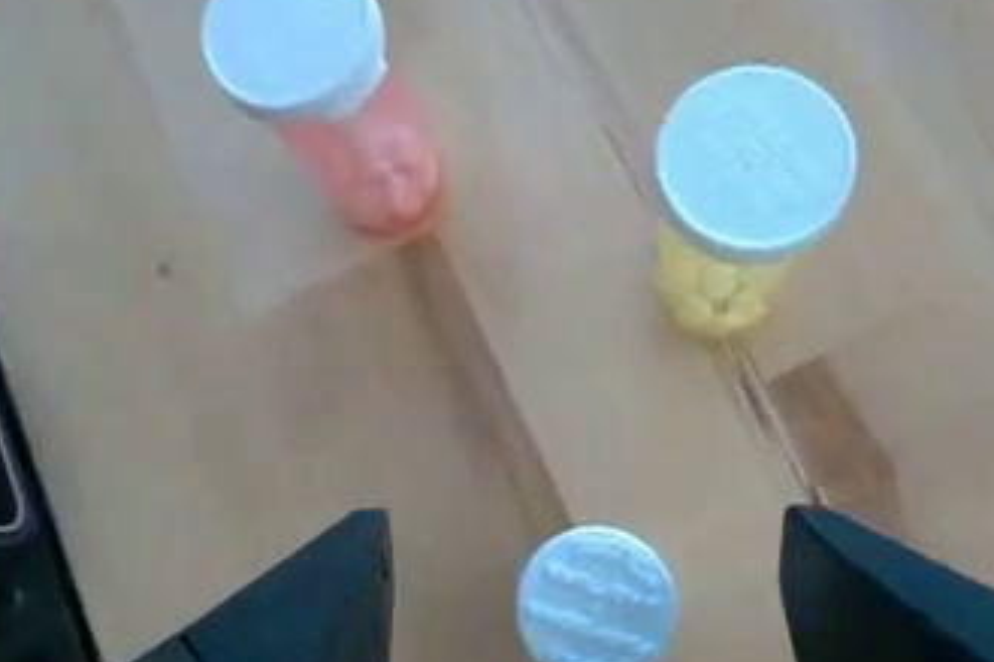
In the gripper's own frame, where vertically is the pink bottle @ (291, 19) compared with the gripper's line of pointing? 5.5 centimeters up
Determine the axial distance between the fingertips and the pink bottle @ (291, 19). roughly 5.4 centimeters
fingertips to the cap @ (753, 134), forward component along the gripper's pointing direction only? roughly 3.7 centimeters
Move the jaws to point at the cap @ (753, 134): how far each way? 2.2 centimeters right, 4.1 centimeters up
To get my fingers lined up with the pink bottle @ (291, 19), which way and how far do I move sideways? 4.2 centimeters left
